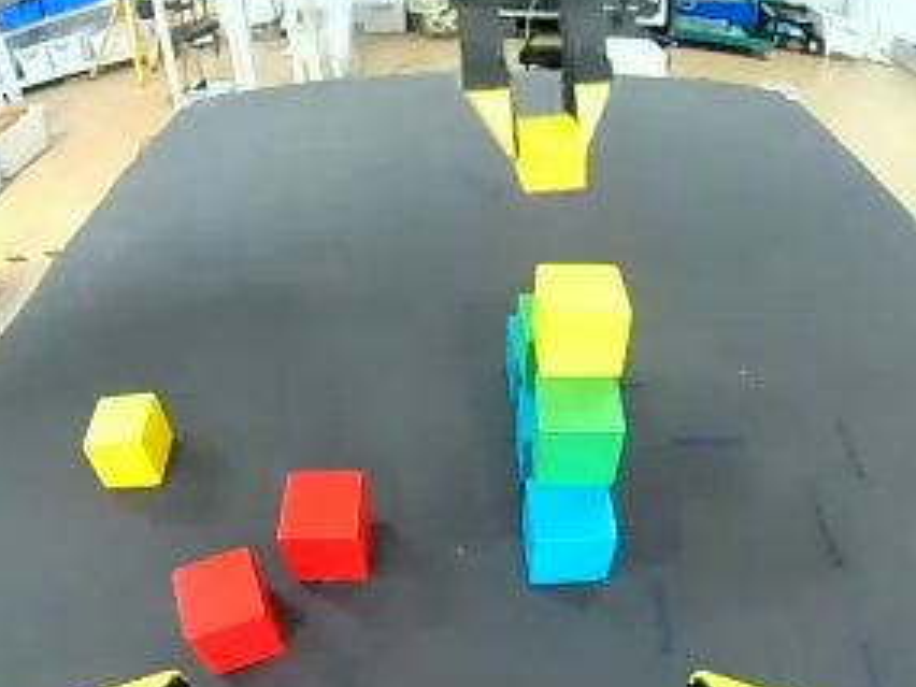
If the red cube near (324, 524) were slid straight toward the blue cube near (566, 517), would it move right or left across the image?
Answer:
right
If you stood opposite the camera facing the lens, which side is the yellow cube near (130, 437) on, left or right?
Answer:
right
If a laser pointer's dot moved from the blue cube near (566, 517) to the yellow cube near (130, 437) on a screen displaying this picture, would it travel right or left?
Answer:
left
